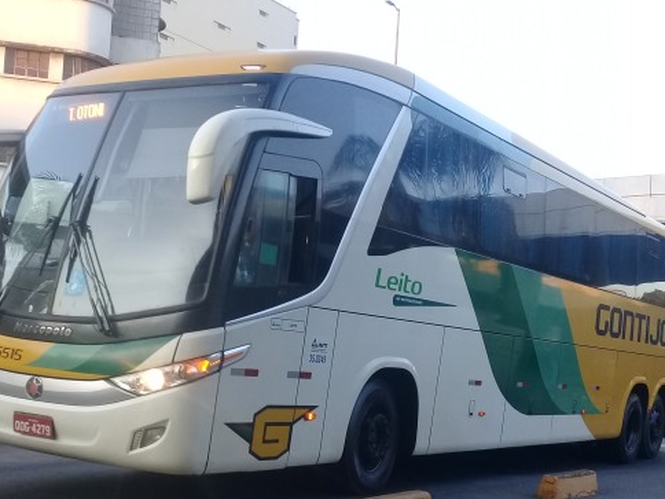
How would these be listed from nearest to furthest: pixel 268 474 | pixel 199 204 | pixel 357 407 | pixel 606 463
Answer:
pixel 199 204
pixel 357 407
pixel 268 474
pixel 606 463

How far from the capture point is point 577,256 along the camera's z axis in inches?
550

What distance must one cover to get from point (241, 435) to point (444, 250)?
354 centimetres

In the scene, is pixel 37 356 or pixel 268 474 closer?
pixel 37 356

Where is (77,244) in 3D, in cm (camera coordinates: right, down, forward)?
(-187, -4, 779)

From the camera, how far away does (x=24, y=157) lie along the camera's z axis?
8.65 m

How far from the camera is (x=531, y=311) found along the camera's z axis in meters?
12.5

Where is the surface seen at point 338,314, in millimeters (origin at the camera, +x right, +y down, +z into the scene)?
(51, 532, 8766)

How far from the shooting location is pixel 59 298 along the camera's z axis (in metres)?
7.74

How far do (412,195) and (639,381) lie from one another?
7681 mm

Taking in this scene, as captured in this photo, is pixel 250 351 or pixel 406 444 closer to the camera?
pixel 250 351

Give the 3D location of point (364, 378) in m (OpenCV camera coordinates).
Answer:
(0.28, 1.11, 9.15)

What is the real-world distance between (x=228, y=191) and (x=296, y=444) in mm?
2070

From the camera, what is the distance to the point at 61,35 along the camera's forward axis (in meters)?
39.2

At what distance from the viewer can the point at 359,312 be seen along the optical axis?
9.06 metres

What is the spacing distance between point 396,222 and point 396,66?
57.3 inches

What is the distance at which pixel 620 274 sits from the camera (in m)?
15.4

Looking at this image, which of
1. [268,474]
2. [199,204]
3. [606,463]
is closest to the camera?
[199,204]

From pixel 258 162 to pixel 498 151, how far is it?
4728mm

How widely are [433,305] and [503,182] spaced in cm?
230

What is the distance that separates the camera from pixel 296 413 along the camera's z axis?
8249 mm

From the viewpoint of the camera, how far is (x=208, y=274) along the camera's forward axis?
24.5 feet

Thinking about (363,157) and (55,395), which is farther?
(363,157)
